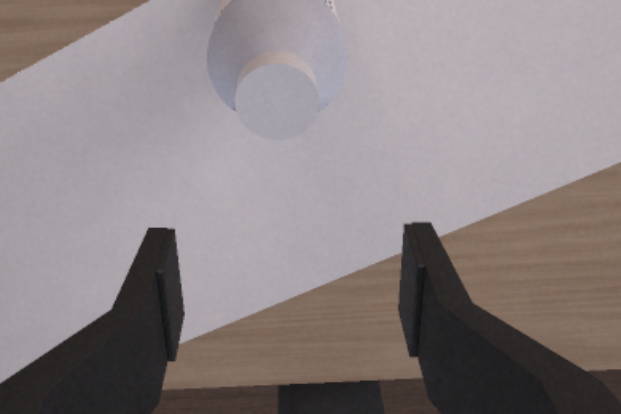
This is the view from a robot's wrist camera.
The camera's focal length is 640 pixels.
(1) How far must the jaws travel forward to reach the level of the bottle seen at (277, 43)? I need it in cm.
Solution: approximately 11.5 centimeters
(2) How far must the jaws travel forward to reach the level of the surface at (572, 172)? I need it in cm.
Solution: approximately 23.8 centimeters
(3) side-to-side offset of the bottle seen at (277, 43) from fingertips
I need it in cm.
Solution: 0.3 centimeters left
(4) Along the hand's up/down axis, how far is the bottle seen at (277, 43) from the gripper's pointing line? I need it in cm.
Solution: 1.5 centimeters up
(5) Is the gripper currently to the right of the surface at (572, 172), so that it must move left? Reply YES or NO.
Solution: NO
